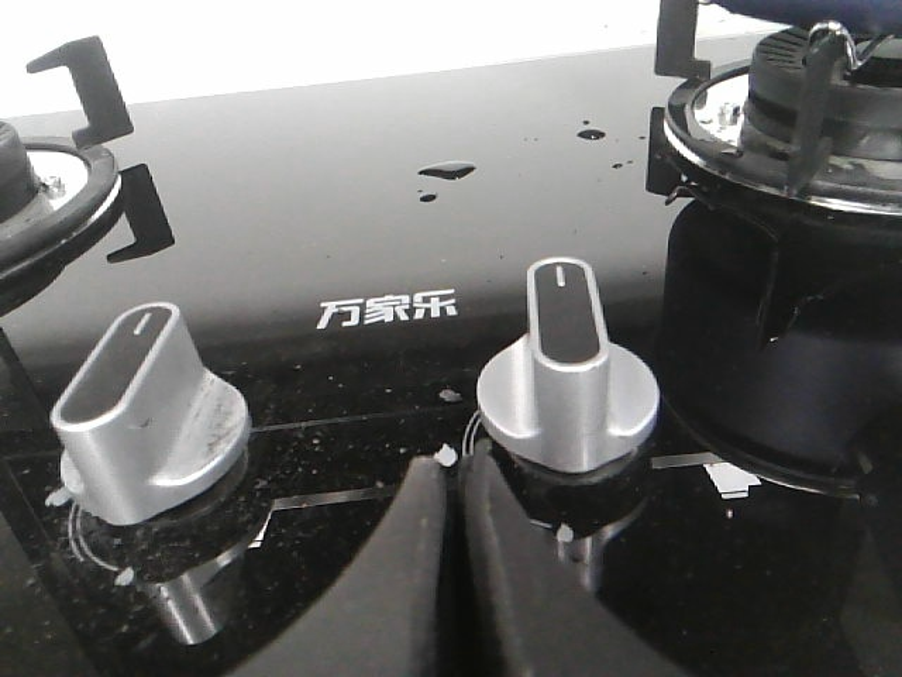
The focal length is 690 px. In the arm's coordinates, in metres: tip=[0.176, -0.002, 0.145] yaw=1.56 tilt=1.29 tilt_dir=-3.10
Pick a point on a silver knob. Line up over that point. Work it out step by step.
Silver knob: pixel (567, 378)
Where the gripper would land: (473, 626)
Error right in the picture ≈ 0.024 m
Error up in the picture ≈ 0.028 m
Picture right, in the arm's axes = (cos(yaw), sin(yaw)) = (cos(1.56), sin(1.56)) = (0.011, 1.000)
Picture up, in the arm's axes = (-sin(yaw), cos(yaw)) = (-1.000, 0.011)
Move = error right * picture right + error up * picture up = 0.024 * (0.011, 1.000) + 0.028 * (-1.000, 0.011) = (-0.028, 0.024) m
Target = tip + move = (0.176, -0.002) + (-0.028, 0.024) = (0.148, 0.022) m
Length of the move = sqrt((-0.028)^2 + 0.024^2) = 0.037 m
Lined up to begin with (within 0.02 m)? 0.037 >= 0.02, so no
